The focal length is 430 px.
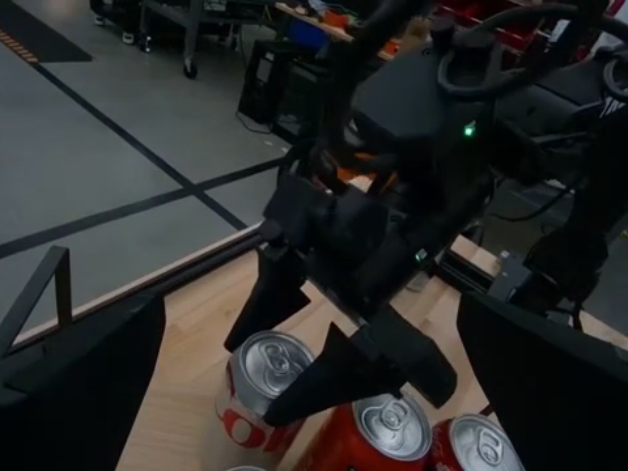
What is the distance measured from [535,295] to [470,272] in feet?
0.37

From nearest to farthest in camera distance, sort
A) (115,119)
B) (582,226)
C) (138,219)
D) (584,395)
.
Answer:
1. (584,395)
2. (582,226)
3. (138,219)
4. (115,119)

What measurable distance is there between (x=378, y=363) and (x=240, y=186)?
2.19 m

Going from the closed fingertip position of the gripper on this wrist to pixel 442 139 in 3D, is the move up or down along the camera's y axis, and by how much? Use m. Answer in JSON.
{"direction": "up", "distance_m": 0.067}

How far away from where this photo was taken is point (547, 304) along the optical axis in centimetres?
66.1

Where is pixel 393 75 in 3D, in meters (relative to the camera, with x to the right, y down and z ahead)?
(0.041, -0.085, 0.229)

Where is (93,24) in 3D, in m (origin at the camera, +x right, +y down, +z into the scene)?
(-1.945, -1.867, 3.568)

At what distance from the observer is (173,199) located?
6.740ft

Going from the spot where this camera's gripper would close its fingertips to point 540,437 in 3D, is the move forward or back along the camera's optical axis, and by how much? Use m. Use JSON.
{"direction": "back", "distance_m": 0.027}

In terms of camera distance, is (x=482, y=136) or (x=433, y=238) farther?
(x=433, y=238)

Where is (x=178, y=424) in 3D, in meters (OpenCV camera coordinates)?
(-0.113, 0.158, 0.342)

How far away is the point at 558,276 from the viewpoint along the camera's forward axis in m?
0.63

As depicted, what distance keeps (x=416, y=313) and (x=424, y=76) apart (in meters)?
0.47

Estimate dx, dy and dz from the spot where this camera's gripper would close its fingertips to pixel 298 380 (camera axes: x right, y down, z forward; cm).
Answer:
(-1.0, 6.5, 13.9)

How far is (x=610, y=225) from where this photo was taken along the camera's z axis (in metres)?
0.56

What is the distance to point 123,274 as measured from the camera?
1582 millimetres

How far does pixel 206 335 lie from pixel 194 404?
0.12 m

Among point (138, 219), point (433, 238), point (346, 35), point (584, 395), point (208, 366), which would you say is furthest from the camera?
point (346, 35)

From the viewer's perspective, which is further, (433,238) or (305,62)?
(305,62)

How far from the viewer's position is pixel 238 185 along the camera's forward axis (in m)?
2.35

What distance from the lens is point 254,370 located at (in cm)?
26.6

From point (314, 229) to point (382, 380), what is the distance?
0.09 m

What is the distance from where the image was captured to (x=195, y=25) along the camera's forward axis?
10.616 ft

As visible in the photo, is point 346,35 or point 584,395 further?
point 346,35

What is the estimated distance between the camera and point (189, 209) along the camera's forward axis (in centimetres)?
203.0

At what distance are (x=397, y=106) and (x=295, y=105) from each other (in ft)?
9.42

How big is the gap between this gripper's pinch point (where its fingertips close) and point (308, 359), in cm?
19.2
